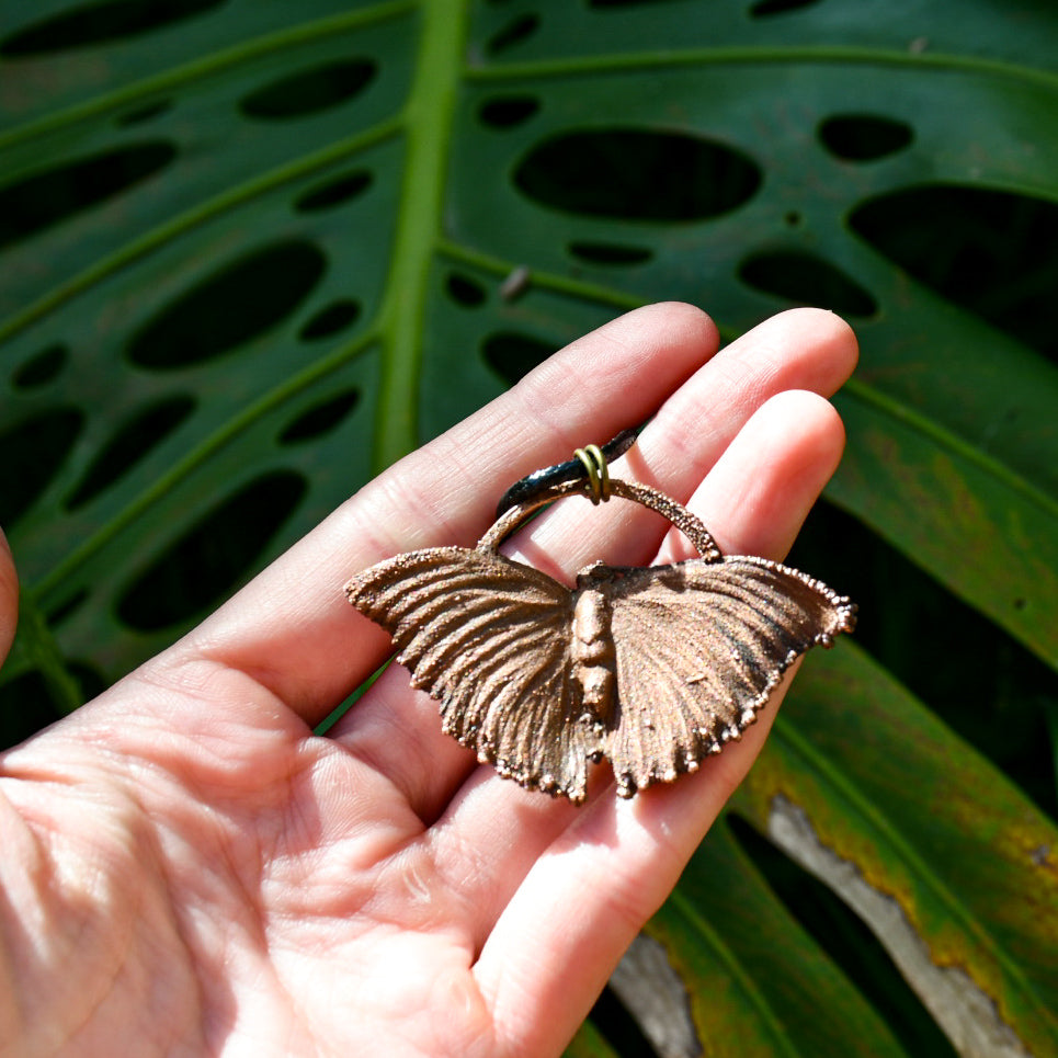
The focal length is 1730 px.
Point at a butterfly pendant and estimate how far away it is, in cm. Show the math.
Location: (595, 648)
Opposite edges: (350, 600), (850, 630)
Size in the image = √((850 - 350)² + (630 - 600)²) = 501 px
Actual size ≈ 6.5 cm
Depth = focal length × actual size / size in the image = 1730 × 6.5 / 501 = 22.4 cm
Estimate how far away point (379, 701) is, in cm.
23.7
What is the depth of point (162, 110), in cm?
28.1
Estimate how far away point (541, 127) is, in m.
0.275
